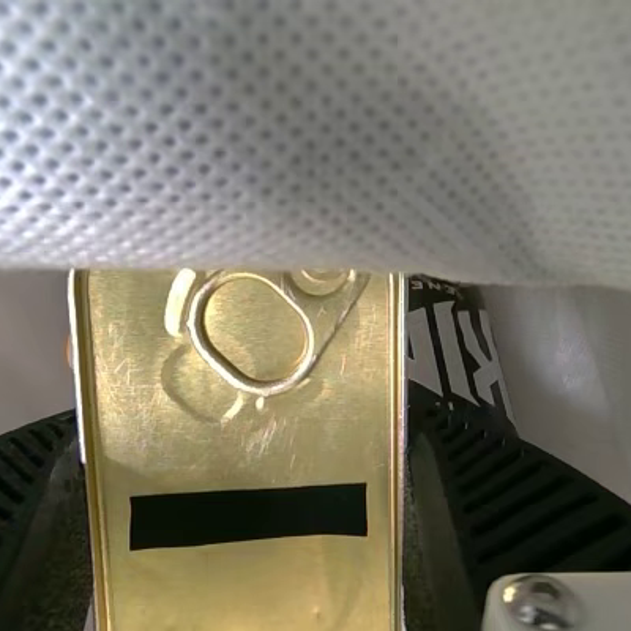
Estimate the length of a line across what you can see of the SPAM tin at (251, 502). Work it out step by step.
True size ≈ 5.2 cm
Endpoints: (90, 502), (398, 502)
Apparent size = 398 − 90 = 308 px
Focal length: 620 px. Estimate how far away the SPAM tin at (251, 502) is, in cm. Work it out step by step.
Distance from the camera = focal length × true size / apparent size = 620 × 5.2 / 308 = 10.5 cm
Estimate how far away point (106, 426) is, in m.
0.102
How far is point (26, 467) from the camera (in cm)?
9.7
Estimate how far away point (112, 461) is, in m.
0.103
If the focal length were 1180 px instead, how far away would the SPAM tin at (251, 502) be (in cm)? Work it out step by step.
Distance from the camera = focal length × true size / apparent size = 1180 × 5.2 / 308 = 19.9 cm
